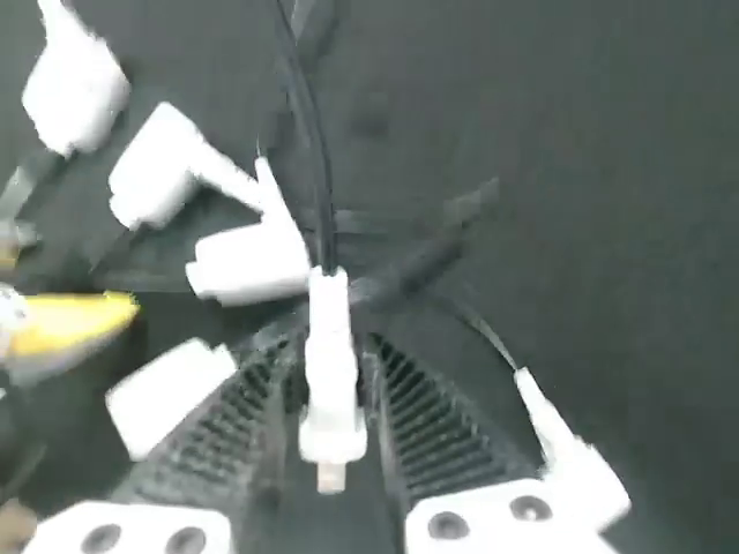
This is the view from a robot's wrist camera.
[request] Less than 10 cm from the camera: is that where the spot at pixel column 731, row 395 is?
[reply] Nope.
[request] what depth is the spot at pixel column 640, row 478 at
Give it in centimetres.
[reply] It's about 23.5 cm away.
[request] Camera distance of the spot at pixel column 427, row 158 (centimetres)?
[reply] It's 28.5 cm away.
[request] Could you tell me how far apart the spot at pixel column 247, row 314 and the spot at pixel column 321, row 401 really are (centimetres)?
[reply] The distance is about 15.0 cm.
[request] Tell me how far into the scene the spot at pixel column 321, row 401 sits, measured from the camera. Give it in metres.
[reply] 0.120 m, roughly.
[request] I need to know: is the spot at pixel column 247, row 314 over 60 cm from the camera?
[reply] Nope.
